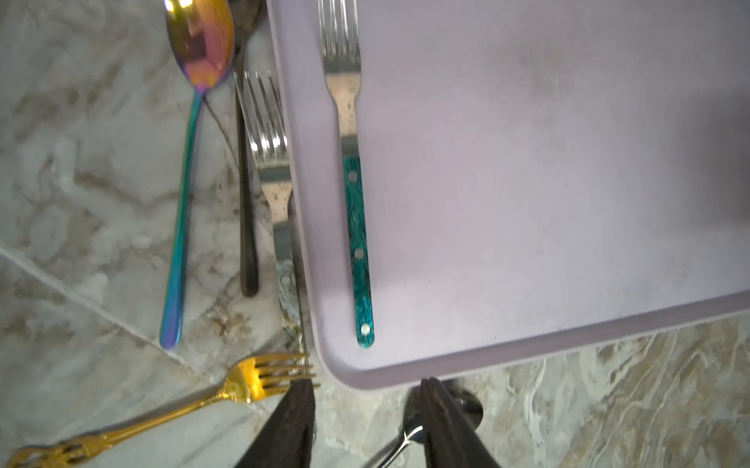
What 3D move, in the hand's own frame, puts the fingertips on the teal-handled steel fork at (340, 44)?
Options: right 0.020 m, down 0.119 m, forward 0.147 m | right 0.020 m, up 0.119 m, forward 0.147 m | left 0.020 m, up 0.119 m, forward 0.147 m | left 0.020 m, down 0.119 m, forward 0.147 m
left 0.020 m, up 0.119 m, forward 0.147 m
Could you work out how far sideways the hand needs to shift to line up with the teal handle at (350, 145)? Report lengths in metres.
Left 0.013 m
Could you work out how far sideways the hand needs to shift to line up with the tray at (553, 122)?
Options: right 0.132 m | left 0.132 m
right 0.132 m
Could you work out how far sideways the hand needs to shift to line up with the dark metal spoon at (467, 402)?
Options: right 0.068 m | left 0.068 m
right 0.068 m
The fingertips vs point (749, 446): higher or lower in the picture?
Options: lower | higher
higher
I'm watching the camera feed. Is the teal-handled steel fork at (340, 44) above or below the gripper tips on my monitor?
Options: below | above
above
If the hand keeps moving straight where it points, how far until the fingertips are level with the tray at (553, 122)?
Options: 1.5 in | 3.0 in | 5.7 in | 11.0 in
5.7 in
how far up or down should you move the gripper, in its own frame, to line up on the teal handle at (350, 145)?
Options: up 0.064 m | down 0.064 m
up 0.064 m
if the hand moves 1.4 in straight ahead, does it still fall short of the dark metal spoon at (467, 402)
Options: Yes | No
Yes
